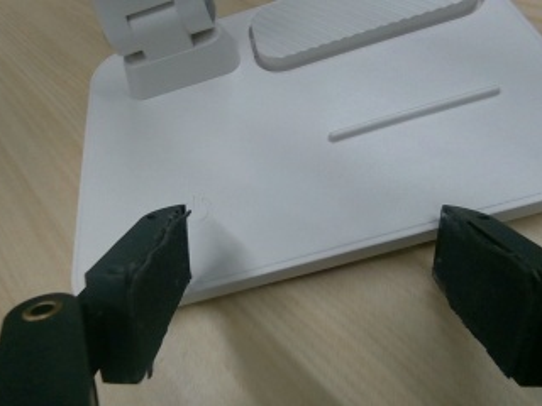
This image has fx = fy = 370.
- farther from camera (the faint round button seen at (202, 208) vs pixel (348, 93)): pixel (348, 93)
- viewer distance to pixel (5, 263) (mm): 145
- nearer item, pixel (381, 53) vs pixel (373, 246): pixel (373, 246)
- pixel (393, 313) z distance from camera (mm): 102
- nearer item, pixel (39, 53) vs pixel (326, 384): pixel (326, 384)
